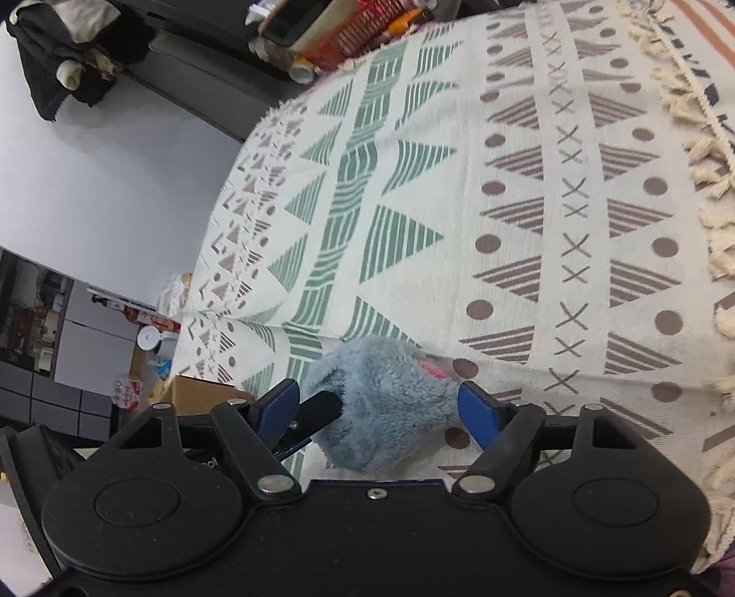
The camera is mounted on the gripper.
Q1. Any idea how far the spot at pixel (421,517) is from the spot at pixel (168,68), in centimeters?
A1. Looks like 168.9cm.

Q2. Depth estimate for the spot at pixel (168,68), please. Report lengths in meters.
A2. About 1.015m from the camera.

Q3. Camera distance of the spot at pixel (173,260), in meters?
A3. The spot at pixel (173,260) sits about 1.364m away.

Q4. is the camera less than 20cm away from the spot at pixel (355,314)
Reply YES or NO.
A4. NO.

